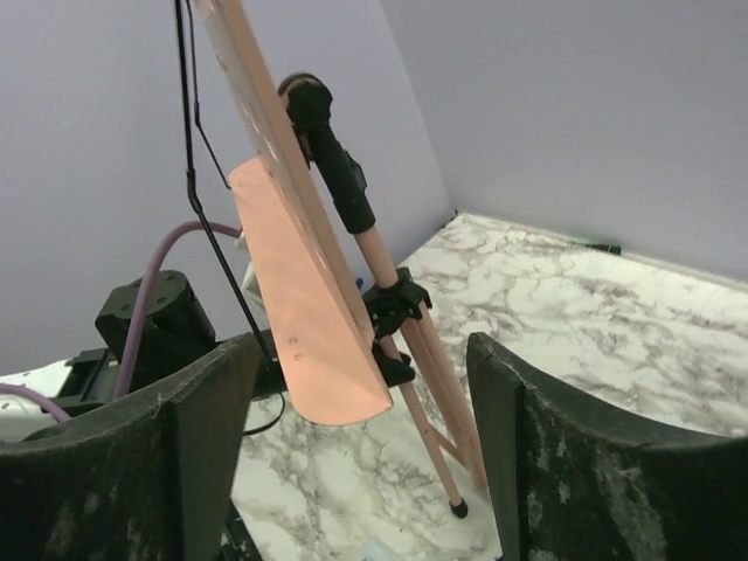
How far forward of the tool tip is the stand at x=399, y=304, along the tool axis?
Roughly 14.7 cm ahead of the tips.
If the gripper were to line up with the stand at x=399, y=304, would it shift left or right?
Right, no doubt.
